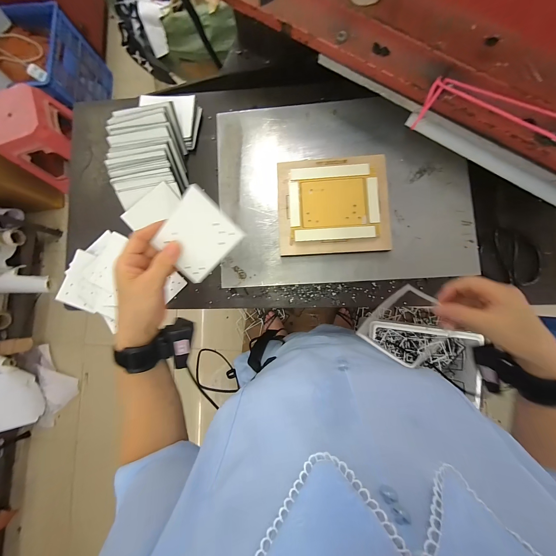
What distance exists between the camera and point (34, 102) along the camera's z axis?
1.102 metres

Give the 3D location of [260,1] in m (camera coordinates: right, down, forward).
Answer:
(-0.025, -0.398, 0.345)

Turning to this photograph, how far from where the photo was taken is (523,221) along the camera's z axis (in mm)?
396

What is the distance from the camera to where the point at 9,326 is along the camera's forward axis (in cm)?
127.4

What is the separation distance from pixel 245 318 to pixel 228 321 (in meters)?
0.181

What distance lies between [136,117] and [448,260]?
22.88 inches

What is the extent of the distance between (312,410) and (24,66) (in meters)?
2.080

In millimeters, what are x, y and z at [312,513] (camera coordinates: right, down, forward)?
(23, 154, 157)

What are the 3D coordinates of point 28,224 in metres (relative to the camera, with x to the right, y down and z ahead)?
(-1.451, -0.313, 1.387)

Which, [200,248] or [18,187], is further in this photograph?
[18,187]

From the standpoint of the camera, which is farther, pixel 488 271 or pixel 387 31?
pixel 488 271

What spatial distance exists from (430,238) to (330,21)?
13.49 inches

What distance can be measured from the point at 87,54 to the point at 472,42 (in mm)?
2019

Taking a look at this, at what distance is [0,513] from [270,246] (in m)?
2.085

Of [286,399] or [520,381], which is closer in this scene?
[286,399]

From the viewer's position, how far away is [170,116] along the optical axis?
0.415 metres

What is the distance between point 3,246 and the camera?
1258mm

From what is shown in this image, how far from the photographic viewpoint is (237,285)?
414 mm

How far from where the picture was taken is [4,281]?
125.6 centimetres

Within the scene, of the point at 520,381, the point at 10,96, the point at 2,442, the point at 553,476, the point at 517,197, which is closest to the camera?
the point at 553,476

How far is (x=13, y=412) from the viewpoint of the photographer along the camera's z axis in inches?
49.72

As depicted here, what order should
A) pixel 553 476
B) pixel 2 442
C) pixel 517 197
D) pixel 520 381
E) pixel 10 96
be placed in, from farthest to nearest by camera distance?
pixel 2 442 → pixel 10 96 → pixel 517 197 → pixel 520 381 → pixel 553 476

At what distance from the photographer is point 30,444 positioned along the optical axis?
4.375 feet
